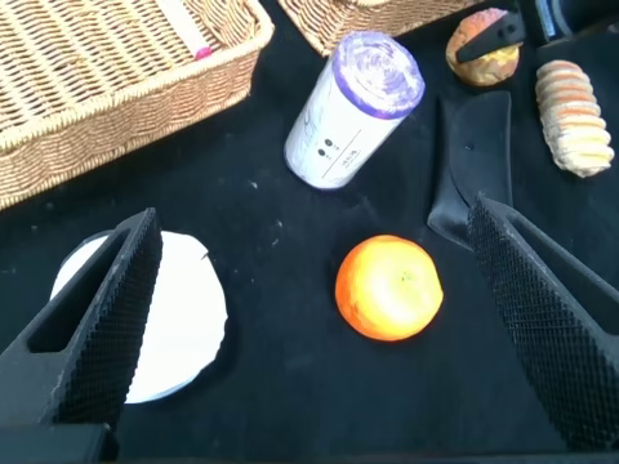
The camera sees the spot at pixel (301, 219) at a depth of 13.1 in.
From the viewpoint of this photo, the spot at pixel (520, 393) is 13.6 in away.
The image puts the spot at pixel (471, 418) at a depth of 12.6 in.
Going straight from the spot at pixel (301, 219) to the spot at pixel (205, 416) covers 6.2 in.
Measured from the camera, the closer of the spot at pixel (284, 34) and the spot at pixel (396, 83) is the spot at pixel (396, 83).
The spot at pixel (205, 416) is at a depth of 10.1 in.
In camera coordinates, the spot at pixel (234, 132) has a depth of 13.4 in.
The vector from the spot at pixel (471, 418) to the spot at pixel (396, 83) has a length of 9.8 in.
